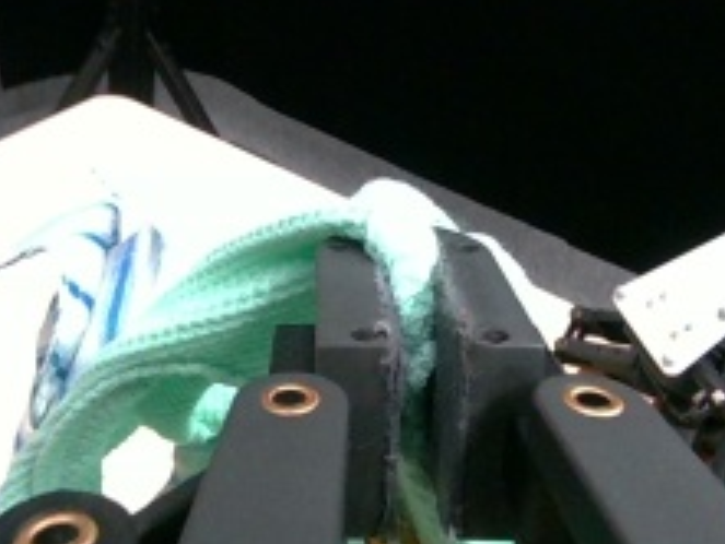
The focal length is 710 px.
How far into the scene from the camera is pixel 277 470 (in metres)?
0.062

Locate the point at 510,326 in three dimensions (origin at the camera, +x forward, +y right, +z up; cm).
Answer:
(8.4, 1.7, -0.6)

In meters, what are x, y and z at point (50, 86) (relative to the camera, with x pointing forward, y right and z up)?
(1.845, -0.837, 0.497)

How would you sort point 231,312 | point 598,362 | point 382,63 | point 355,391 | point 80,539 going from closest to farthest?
point 80,539
point 355,391
point 231,312
point 598,362
point 382,63

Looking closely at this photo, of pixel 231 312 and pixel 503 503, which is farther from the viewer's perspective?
pixel 231 312

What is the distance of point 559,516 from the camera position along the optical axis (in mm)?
71

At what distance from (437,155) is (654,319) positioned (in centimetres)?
99.1

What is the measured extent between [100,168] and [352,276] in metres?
0.488

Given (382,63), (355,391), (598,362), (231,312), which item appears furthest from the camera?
(382,63)

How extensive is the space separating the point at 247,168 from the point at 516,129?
0.725 meters

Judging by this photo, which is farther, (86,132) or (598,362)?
(86,132)

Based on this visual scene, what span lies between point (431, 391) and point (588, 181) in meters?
1.135

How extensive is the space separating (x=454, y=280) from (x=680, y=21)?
3.445 ft

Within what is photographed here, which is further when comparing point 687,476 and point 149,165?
point 149,165

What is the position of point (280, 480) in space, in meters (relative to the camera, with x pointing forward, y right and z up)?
(0.061, -0.007, -0.018)

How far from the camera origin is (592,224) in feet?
3.887

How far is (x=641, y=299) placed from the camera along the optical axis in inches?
13.92

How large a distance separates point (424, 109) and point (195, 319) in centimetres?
120.3

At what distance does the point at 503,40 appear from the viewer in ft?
3.758

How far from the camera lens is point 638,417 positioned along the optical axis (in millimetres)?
71

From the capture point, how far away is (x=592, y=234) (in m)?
1.192

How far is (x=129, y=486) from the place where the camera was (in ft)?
1.135

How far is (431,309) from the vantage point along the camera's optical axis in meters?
0.096
